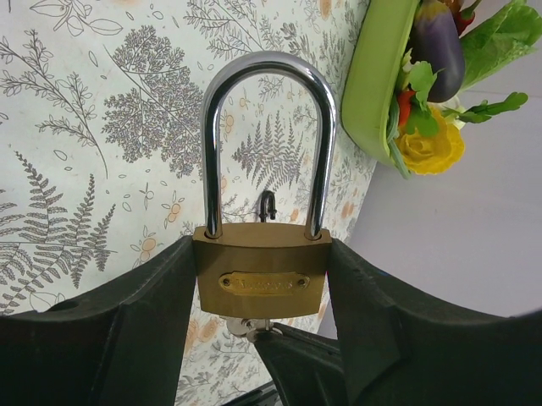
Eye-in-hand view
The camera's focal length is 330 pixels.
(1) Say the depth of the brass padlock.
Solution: roughly 13.7 cm
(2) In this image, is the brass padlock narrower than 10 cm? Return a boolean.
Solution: true
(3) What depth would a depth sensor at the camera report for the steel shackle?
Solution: roughly 10.3 cm
